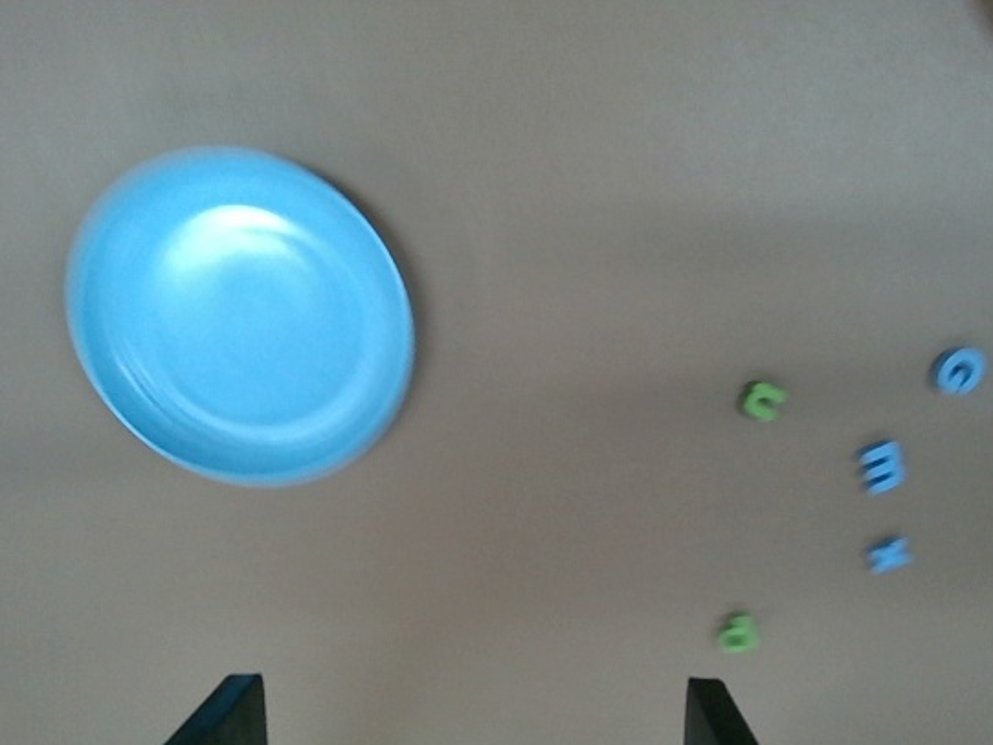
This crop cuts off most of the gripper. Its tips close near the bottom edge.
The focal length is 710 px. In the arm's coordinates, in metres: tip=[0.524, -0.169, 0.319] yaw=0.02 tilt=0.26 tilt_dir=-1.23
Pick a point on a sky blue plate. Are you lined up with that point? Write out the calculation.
Sky blue plate: pixel (239, 307)
Spot straight below the gripper: (461, 382)
Gap right in the picture ≈ -0.136 m
Gap up in the picture ≈ 0.055 m
Picture right, in the arm's axes = (cos(yaw), sin(yaw)) = (cos(0.02), sin(0.02)) = (1.000, 0.020)
Picture up, in the arm's axes = (-sin(yaw), cos(yaw)) = (-0.020, 1.000)
Move = gap right * picture right + gap up * picture up = -0.136 * (1.000, 0.020) + 0.055 * (-0.020, 1.000) = (-0.137, 0.052) m
Target = tip + move = (0.524, -0.169) + (-0.137, 0.052) = (0.387, -0.117) m
Length of the move = sqrt((-0.137)^2 + 0.052^2) = 0.147 m
Lined up (within 0.02 m)? 0.147 >= 0.02, so no
